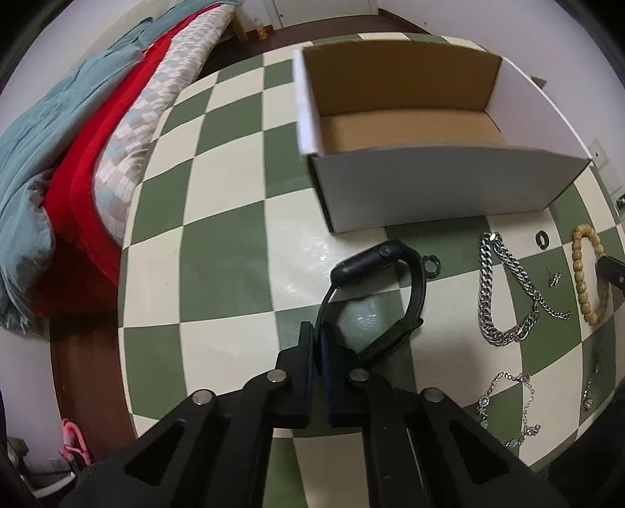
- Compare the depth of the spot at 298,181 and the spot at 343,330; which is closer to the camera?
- The spot at 343,330
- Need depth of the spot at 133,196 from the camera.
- 210 millimetres
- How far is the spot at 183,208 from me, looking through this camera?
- 182 millimetres
